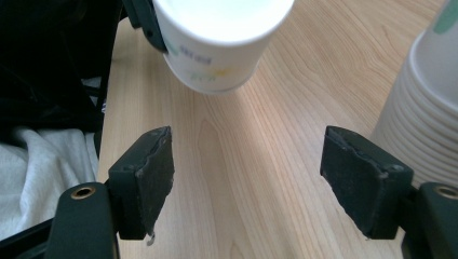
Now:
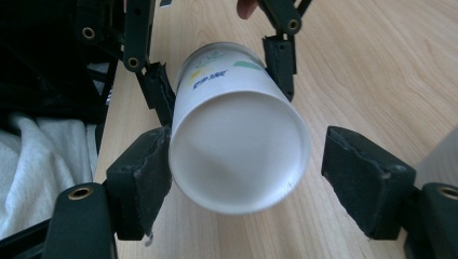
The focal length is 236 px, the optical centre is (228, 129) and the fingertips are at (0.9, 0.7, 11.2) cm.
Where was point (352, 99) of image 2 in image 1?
[322, 83]
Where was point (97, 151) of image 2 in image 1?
[97, 155]
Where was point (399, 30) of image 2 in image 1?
[360, 20]
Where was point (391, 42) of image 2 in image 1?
[354, 31]
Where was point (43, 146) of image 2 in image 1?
[49, 151]
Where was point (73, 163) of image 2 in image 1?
[76, 167]
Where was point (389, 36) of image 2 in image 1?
[352, 25]
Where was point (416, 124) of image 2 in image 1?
[376, 98]
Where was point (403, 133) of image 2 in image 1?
[366, 106]
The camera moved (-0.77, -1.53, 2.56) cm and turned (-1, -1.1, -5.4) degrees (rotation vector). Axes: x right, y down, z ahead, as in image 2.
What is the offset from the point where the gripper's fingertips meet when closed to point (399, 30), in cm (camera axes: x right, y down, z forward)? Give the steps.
Same point in image 1: (360, 20)
Lens distortion: small
With the camera's turn undone = (360, 20) rotated by (1, 1.1, 5.4) degrees = (377, 27)
Parallax in x = 377 - 399 = -22 px
Pixels from centre = 377 - 228 = 149 px
Depth = (focal length * move right - pixels from centre * move ahead) / parallax = (236 * (-0.77) - 149 * 2.56) / (-22) = (-181.72 - 381.44) / (-22) = -563.16 / (-22) = 25.6 cm
Right of the camera ≈ 18.8 cm
Down from the camera ≈ -10.8 cm
Offset = (right, down, depth) - fingertips = (18.8, -10.8, 25.6) - (0.9, 0.7, 11.2) = (17.9, -11.5, 14.4) cm
Is that point where the fingertips would close? no
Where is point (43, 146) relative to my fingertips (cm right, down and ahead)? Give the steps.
Same point in image 1: (49, 151)
Lens distortion: small
With the camera's turn undone = (49, 151) rotated by (1, 1.1, 5.4) degrees = (55, 130)
Parallax in y = 130 - 146 = -16 px
Pixels from centre = 130 - 129 = 1 px
Depth = (focal length * move down - pixels from centre * move ahead) / parallax = (236 * (-1.53) - 1 * 2.56) / (-16) = (-361.08 - 2.56) / (-16) = -363.64 / (-16) = 22.7 cm
Right of the camera ≈ -18.0 cm
Down from the camera ≈ 1.7 cm
Offset = (right, down, depth) - fingertips = (-18.0, 1.7, 22.7) - (0.9, 0.7, 11.2) = (-18.9, 1.0, 11.5) cm
Is that point where the fingertips would close? no
